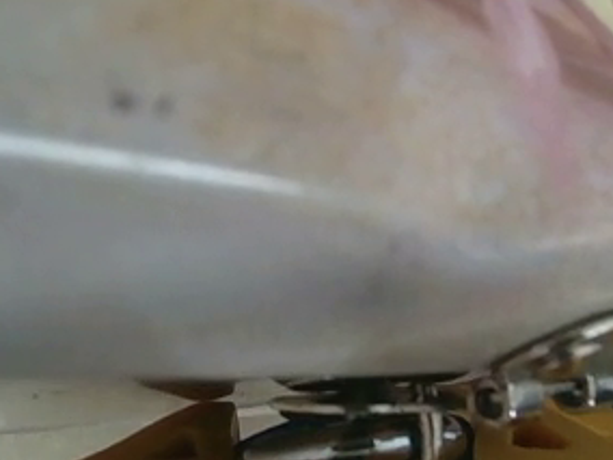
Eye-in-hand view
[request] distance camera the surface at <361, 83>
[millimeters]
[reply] Approx. 43 millimeters.
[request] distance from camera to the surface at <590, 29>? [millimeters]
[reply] Approx. 60 millimeters.
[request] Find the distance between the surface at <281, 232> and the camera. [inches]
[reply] Approx. 1.6 inches.
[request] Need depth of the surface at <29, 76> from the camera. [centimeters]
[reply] Approx. 3.3 centimeters.
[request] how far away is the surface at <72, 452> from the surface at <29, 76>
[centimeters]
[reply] Approx. 16.3 centimeters.
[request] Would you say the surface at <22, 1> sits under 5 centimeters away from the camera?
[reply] Yes.
